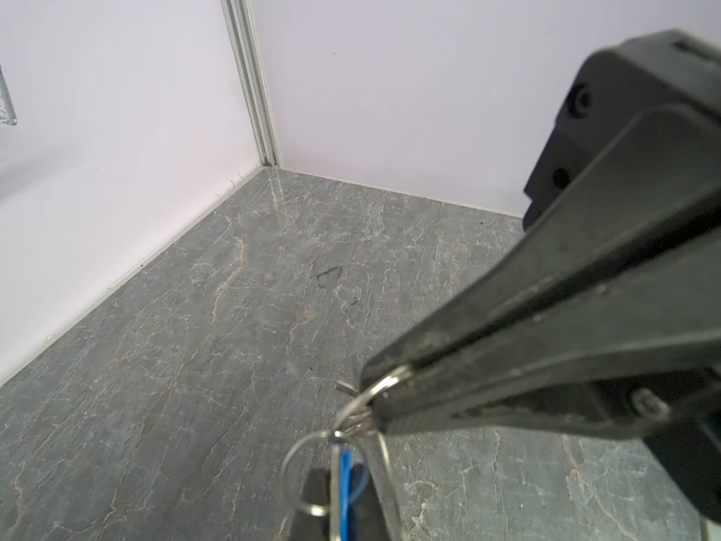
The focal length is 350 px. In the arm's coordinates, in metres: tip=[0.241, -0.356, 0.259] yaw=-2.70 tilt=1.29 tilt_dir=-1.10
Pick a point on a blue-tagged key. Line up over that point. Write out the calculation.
Blue-tagged key: pixel (345, 485)
Spot straight below the gripper: below the image
Offset right in the image ≈ 0.006 m
Offset up in the image ≈ -0.004 m
Image right, in the arm's axes = (cos(yaw), sin(yaw)) = (cos(-2.70), sin(-2.70)) = (-0.904, -0.427)
Image up, in the arm's axes = (-sin(yaw), cos(yaw)) = (0.427, -0.904)
Move = offset right * image right + offset up * image up = 0.006 * (-0.904, -0.427) + (-0.004) * (0.427, -0.904) = (-0.007, 0.001) m
Goal = tip + move = (0.241, -0.356) + (-0.007, 0.001) = (0.234, -0.355) m
Distance to move = sqrt((-0.007)^2 + 0.001^2) = 0.007 m
Lined up before the move (within 0.02 m)? 0.007 < 0.02, so yes
